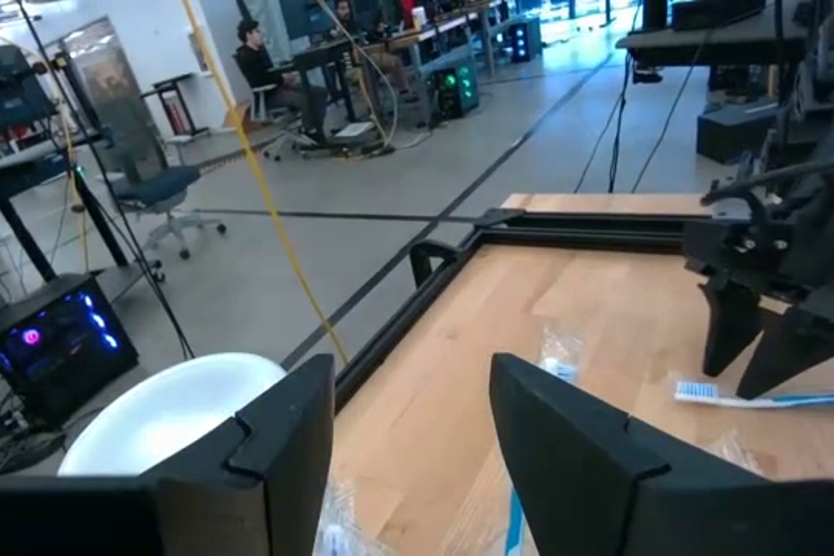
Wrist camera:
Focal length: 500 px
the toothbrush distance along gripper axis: 26 cm.
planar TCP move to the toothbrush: Right: 27 cm; down: 17 cm.
